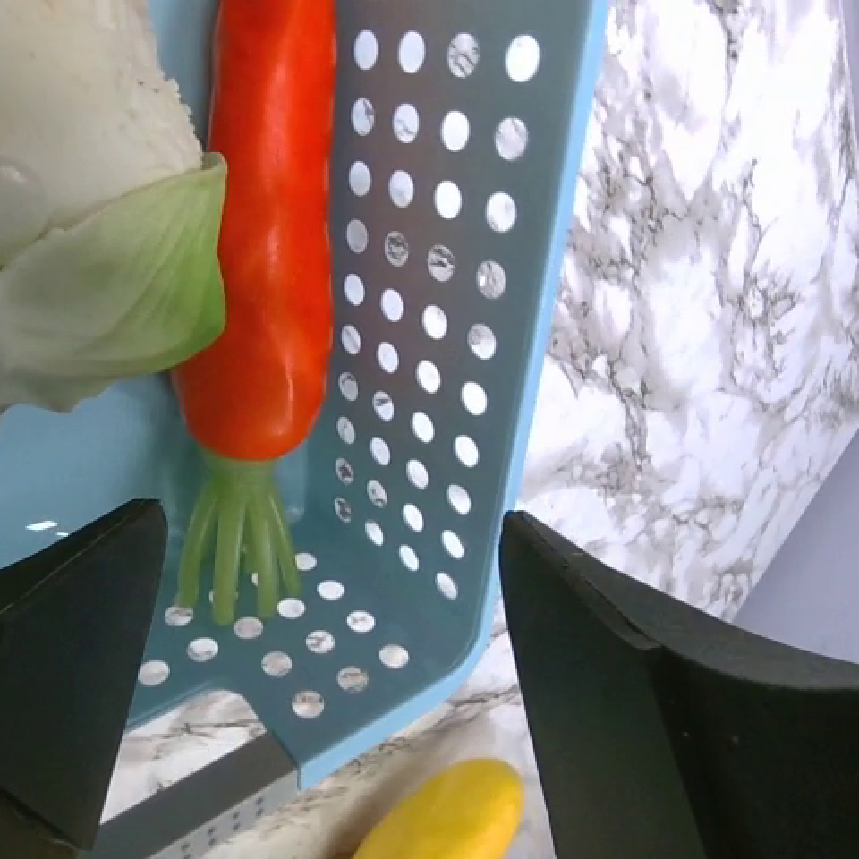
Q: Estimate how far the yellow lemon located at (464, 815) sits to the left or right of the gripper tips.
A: right: 2.4in
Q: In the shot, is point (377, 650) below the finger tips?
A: yes
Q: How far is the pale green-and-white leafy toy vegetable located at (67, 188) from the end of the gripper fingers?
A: 3.3in
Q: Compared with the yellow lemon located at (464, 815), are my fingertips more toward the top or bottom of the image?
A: top
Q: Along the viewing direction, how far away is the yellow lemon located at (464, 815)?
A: 13.6in
